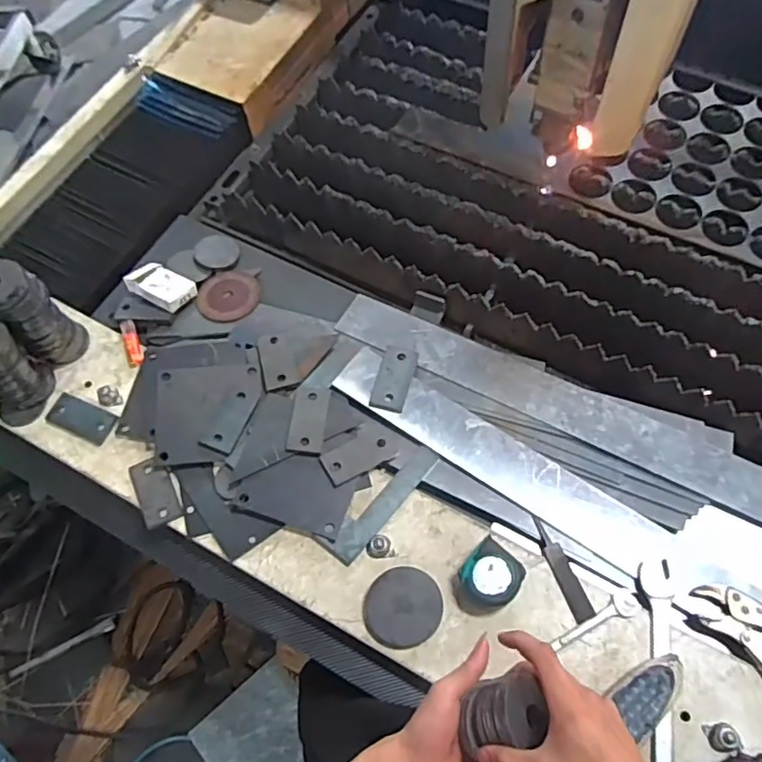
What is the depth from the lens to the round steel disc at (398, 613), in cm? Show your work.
Opposite edges: (402, 566), (402, 650)
True span across the view ~ 10.8 cm
Apparent span = 650 - 566 = 84 px
Focal length ~ 590 px
Distance from the camera = focal length * true span / apparent span = 590 * 10.8 / 84 = 75.9 cm
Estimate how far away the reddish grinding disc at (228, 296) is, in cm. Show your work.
Opposite edges: (196, 296), (261, 296)
True span across the view ~ 10.7 cm
Apparent span = 261 - 196 = 65 px
Distance from the camera = focal length * true span / apparent span = 590 * 10.7 / 65 = 97.1 cm
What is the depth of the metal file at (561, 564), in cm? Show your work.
Opposite edges: (535, 516), (587, 620)
True span across the view ~ 15.2 cm
Apparent span = sqrt((587 - 535)**2 + (620 - 516)**2) = 116 px
Distance from the camera = focal length * true span / apparent span = 590 * 15.2 / 116 = 77.3 cm
